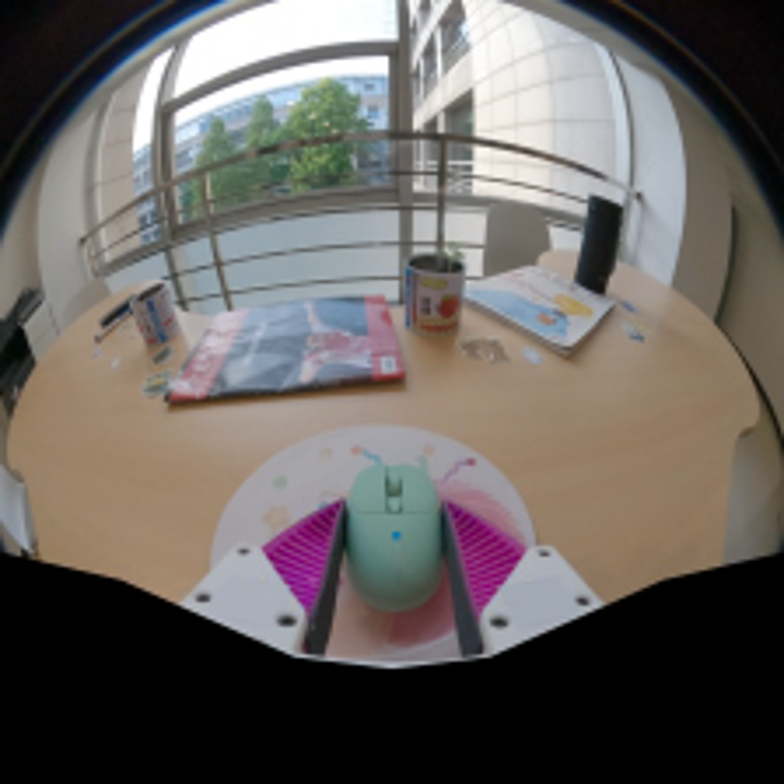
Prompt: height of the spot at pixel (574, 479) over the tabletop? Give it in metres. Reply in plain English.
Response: The spot at pixel (574, 479) is 0.000 m above the tabletop.

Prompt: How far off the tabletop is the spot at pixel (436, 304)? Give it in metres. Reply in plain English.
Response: The spot at pixel (436, 304) is 0.046 m above the tabletop.

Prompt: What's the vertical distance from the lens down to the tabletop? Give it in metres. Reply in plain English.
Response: The lens's height over the tabletop is 0.207 m.

